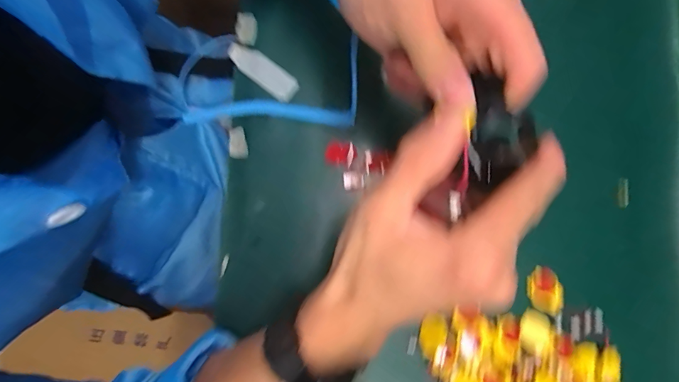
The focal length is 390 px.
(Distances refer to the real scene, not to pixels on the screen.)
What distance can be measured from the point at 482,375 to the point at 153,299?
0.399m

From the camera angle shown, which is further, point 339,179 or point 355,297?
point 339,179

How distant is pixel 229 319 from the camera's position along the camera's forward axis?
29.5 cm

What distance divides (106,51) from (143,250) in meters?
0.250

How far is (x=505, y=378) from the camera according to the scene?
285mm

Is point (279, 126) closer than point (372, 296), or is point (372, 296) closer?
point (372, 296)

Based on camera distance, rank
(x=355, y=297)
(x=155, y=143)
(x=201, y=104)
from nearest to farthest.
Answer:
(x=355, y=297)
(x=155, y=143)
(x=201, y=104)

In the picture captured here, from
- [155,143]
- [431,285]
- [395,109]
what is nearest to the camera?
[431,285]

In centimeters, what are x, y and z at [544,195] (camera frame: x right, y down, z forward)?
(10.2, 0.2, 19.6)

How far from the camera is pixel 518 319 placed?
0.297 meters

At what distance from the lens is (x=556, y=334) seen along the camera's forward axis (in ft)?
0.951

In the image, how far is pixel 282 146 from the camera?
0.314 m

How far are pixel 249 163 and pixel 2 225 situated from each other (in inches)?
6.17

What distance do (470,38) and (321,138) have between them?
148mm

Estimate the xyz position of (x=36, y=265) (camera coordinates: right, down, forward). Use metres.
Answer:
(-0.191, 0.047, 0.249)

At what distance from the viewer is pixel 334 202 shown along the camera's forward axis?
12.23 inches

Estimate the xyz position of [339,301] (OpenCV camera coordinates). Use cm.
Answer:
(0.0, 5.9, 21.1)

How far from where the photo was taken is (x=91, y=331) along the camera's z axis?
2.494 ft

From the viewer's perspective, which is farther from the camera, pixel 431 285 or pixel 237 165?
pixel 237 165

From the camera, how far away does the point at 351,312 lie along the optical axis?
0.688ft

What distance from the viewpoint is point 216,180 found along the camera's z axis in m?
0.486

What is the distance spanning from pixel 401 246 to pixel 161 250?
1.246 ft

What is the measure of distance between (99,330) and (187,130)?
0.544 meters
